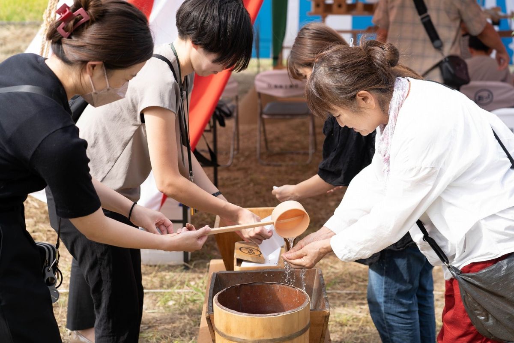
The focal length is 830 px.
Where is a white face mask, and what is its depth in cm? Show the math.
Position in the image: (105, 93)
Edges: (84, 98), (128, 87)
Span in pixels = √((128 − 84)² + (98 − 87)²) = 45 px
True span ≈ 12.1 cm
Distance from the camera = focal length × true span / span in pixels = 830 × 12.1 / 45 = 223.2 cm
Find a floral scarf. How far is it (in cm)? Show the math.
Position in the image: (392, 121)
Edges: (386, 178), (402, 77)
Span in pixels = √((402 − 386)² + (178 − 77)²) = 102 px
True span ≈ 27.9 cm
Distance from the camera = focal length × true span / span in pixels = 830 × 27.9 / 102 = 227.0 cm
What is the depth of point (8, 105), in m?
1.98
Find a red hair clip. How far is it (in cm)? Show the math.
Position in the image: (69, 18)
Edges: (57, 28), (84, 9)
Span in pixels = √((84 − 57)² + (28 − 9)²) = 33 px
True span ≈ 8.2 cm
Distance from the camera = focal length × true span / span in pixels = 830 × 8.2 / 33 = 206.2 cm
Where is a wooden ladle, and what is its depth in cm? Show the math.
Position in the image: (280, 219)
Edges: (171, 234), (308, 216)
Span in pixels = √((308 − 171)² + (234 − 216)²) = 138 px
True span ≈ 43.3 cm
Distance from the camera = focal length × true span / span in pixels = 830 × 43.3 / 138 = 260.4 cm
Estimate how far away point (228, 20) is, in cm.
246.5
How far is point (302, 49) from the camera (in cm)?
284.0
